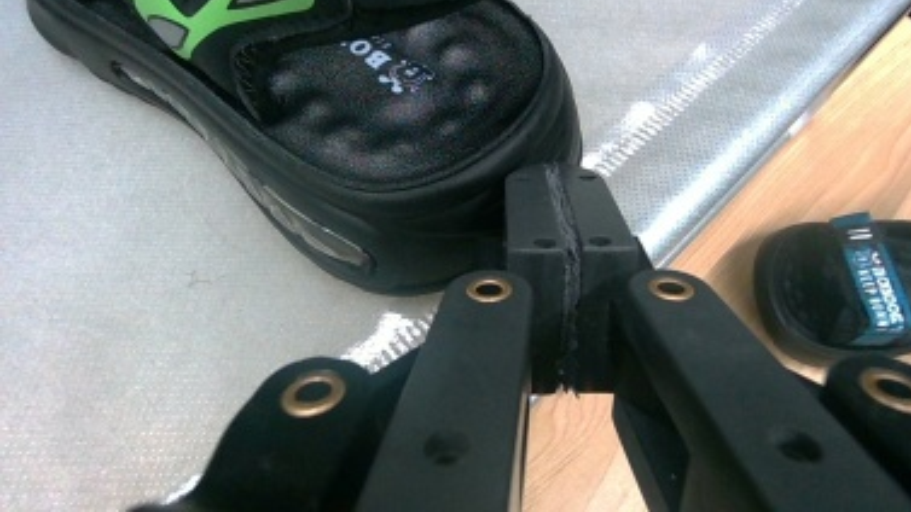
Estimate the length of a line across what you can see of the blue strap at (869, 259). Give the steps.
Actual span ≈ 6.9 cm
Endpoints: (862, 212), (884, 343)
Apparent span = √((884 - 862)² + (343 - 212)²) = 133 px
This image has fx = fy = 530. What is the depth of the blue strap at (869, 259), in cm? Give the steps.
Distance from the camera = focal length · actual span / apparent span = 530 · 6.9 / 133 = 27.5 cm
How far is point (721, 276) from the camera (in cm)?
31.9
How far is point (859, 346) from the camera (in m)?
0.265
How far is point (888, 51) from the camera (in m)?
0.408
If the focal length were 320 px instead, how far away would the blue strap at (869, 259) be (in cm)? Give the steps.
Distance from the camera = focal length · actual span / apparent span = 320 · 6.9 / 133 = 16.6 cm
